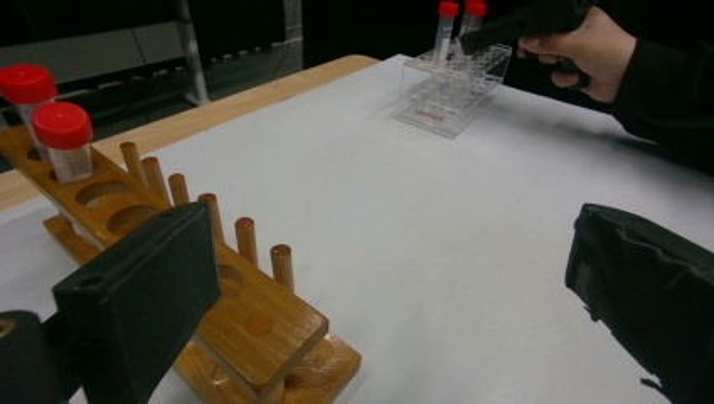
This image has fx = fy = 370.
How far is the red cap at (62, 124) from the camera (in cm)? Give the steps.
Physical size ~ 2.2 cm
Edge pixels: (62, 101), (62, 148)
Size in the image = 148 - 101 = 47 px
Depth = focal length * physical size / size in the image = 370 * 2.2 / 47 = 17.3 cm
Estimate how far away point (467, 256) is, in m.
0.284
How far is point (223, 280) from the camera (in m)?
0.154
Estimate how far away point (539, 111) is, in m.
0.507
